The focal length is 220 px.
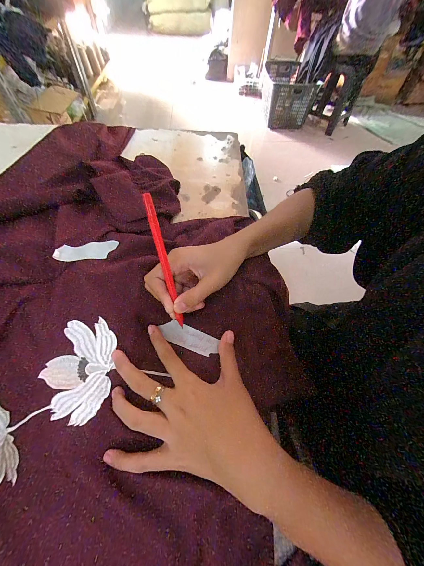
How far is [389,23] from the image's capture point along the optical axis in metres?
1.636

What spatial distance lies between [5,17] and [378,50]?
2.621 m

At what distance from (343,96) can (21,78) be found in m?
2.522

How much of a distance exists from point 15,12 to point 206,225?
6.075 feet

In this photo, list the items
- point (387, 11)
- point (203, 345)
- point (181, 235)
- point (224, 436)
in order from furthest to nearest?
1. point (387, 11)
2. point (181, 235)
3. point (203, 345)
4. point (224, 436)

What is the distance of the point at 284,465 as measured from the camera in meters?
0.168

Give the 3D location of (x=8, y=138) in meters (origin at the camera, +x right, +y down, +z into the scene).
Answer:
(-0.398, -0.282, 0.419)

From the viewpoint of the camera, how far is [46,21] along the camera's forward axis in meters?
1.393

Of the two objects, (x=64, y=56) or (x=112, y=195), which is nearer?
(x=112, y=195)

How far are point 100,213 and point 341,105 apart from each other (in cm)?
272.9

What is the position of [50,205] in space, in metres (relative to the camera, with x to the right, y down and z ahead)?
(-0.228, -0.110, 0.304)

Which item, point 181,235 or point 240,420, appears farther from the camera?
point 181,235

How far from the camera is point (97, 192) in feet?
1.022

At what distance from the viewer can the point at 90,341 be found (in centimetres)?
22.3

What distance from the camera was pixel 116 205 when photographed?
0.304 metres

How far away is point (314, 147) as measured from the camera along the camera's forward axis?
2052 mm

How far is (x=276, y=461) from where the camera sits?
0.549 ft

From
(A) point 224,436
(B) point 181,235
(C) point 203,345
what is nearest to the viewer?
(A) point 224,436

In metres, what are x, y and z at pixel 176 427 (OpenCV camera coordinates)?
(-0.030, 0.121, 0.187)

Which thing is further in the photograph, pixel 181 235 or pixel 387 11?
pixel 387 11

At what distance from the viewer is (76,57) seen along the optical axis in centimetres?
162.5

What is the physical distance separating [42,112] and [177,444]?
66.41 inches
